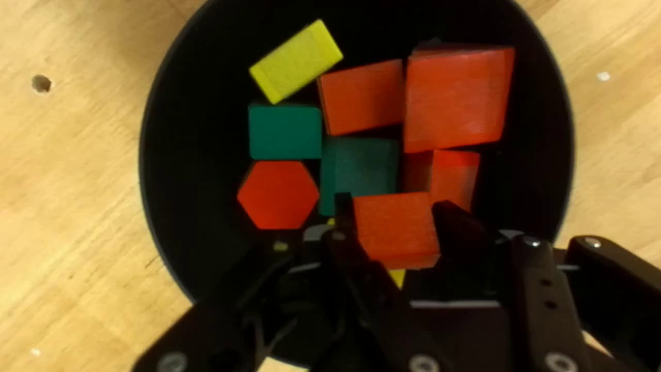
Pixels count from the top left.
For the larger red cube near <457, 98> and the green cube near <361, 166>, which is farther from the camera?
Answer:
green cube
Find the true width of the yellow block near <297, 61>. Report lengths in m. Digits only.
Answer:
0.019
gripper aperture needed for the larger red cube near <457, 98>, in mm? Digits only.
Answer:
45
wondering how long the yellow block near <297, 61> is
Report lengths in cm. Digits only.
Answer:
3.7
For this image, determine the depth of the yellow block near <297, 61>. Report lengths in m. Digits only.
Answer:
0.159
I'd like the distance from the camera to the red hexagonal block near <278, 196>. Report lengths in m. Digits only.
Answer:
0.180
